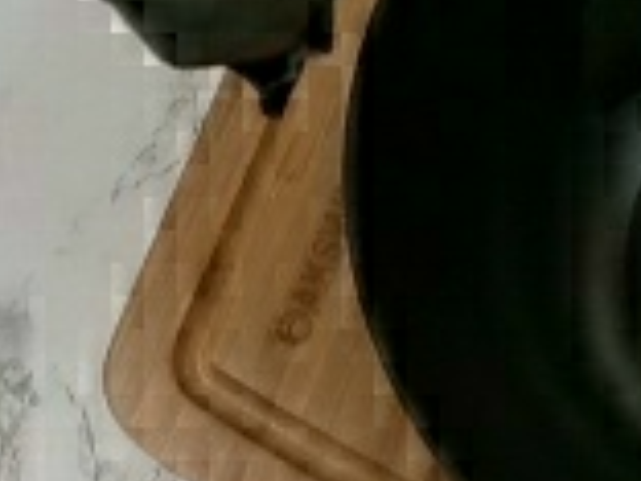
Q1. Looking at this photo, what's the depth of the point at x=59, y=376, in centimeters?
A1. 30.4 cm.

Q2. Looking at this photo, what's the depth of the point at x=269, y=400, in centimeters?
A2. 26.6 cm.

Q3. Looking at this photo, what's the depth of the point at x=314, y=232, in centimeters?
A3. 27.6 cm.

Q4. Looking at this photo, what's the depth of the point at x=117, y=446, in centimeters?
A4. 29.3 cm.

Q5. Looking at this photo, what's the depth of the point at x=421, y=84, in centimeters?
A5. 23.3 cm.

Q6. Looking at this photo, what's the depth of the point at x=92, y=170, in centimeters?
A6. 32.0 cm.

